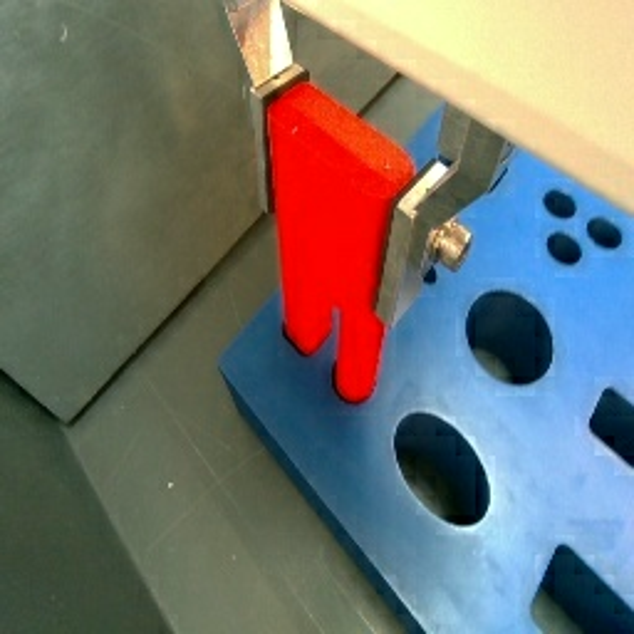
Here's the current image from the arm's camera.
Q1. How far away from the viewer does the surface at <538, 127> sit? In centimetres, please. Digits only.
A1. 6.5

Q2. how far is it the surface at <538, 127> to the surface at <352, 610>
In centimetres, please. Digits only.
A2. 19.4

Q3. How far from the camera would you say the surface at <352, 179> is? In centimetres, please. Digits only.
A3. 11.4

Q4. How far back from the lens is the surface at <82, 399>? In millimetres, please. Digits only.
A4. 254

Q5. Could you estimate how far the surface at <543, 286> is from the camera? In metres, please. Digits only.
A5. 0.213

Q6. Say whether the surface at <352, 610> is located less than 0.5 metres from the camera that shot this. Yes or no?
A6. yes

